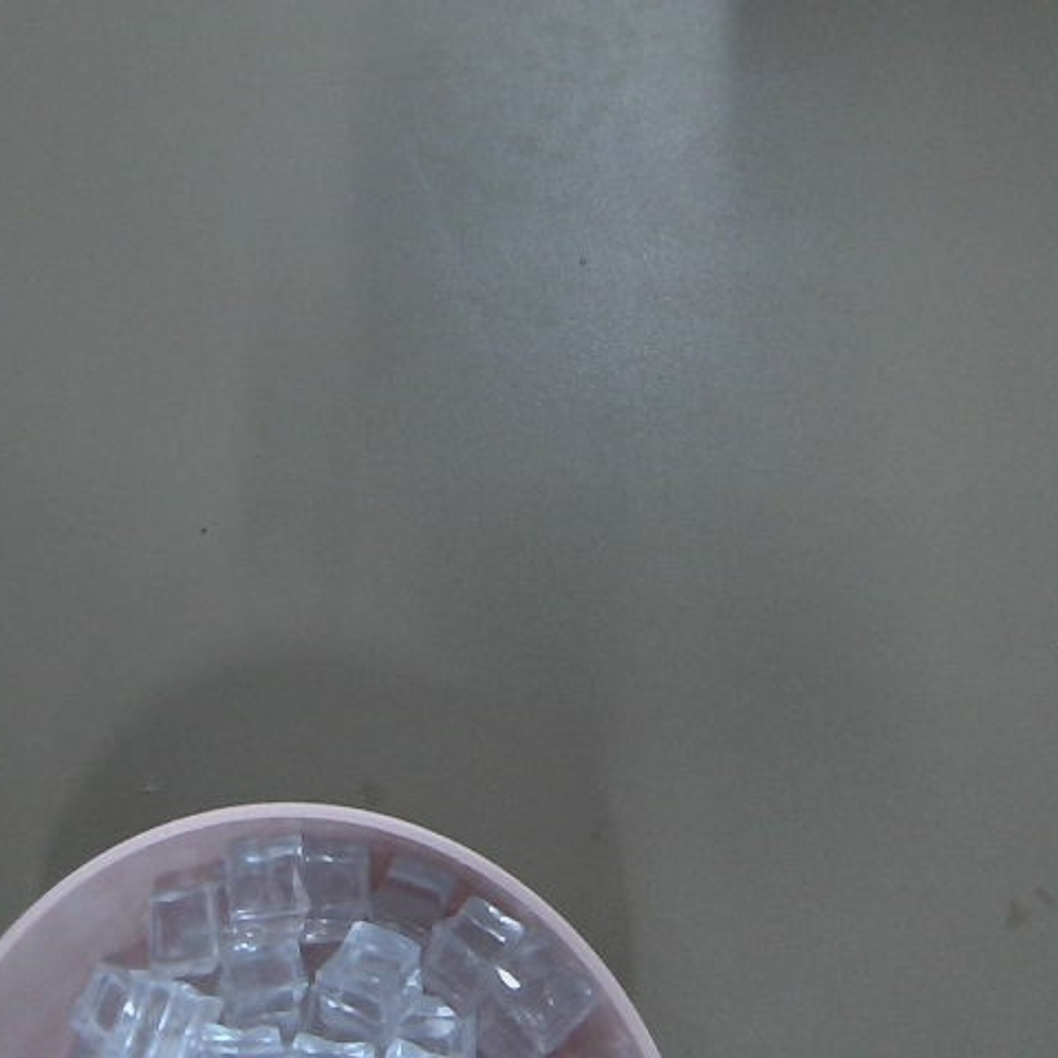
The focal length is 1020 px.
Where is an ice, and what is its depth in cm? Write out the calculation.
Pixel: (479, 935)
Endpoints: (441, 992), (493, 907)
Size in pixels = √((493 - 441)² + (992 - 907)²) = 100 px
Actual size ≈ 2.8 cm
Depth = focal length × actual size / size in pixels = 1020 × 2.8 / 100 = 28.6 cm
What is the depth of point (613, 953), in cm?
33.5
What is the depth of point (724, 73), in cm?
39.2
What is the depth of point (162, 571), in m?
0.379
